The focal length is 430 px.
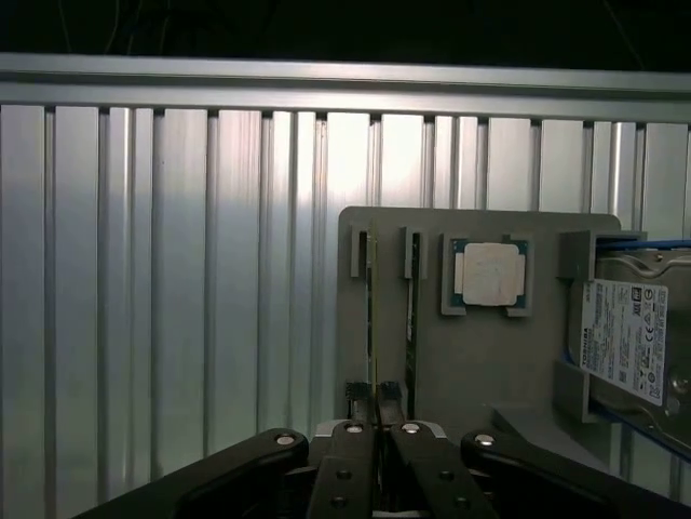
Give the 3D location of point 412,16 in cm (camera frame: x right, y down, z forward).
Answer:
(17.7, -63.9, 108.6)

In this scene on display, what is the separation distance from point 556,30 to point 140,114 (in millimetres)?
1184

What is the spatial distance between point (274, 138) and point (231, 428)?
0.217 metres

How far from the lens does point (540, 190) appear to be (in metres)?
0.315

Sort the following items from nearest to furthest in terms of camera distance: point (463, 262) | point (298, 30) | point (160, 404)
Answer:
point (463, 262)
point (160, 404)
point (298, 30)

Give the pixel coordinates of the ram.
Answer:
(373,325)

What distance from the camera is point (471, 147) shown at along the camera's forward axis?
31.4 centimetres

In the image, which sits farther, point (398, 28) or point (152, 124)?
point (398, 28)

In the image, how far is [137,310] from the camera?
31.3 cm

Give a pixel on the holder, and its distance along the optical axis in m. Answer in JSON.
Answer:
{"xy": [475, 369], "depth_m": 0.309}

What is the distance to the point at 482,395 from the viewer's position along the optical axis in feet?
1.017

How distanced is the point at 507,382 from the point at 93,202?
0.333m

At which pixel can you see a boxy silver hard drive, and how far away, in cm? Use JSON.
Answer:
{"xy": [633, 342], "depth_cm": 23.6}

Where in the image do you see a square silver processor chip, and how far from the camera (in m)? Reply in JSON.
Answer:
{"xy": [489, 273], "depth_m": 0.295}

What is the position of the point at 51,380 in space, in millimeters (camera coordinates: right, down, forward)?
(-219, 86, 313)

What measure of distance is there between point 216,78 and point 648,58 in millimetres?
1300

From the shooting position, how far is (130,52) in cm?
113.0

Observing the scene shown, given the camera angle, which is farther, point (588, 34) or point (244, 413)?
point (588, 34)

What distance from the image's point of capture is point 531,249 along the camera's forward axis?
0.973 feet

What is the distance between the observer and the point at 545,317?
0.309 m

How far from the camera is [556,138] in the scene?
31.5cm
